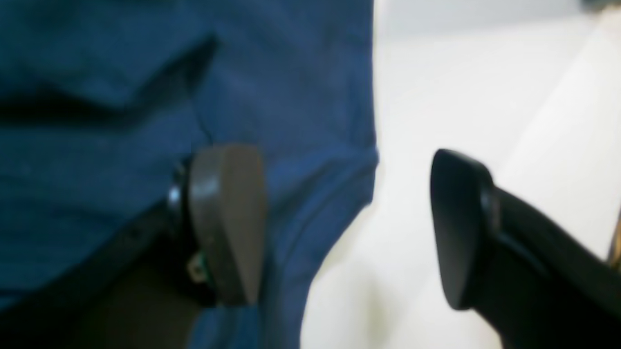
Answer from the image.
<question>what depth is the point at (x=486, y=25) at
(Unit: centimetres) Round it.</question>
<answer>22 cm.</answer>
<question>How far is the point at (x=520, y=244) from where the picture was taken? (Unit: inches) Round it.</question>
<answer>3 in.</answer>
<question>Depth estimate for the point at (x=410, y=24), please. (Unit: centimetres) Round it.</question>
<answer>21 cm.</answer>
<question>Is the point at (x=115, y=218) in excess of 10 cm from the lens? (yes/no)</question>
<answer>Yes.</answer>
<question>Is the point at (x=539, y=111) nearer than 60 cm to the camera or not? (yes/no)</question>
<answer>Yes.</answer>
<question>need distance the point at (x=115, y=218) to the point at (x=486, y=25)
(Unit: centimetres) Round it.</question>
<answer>22 cm.</answer>
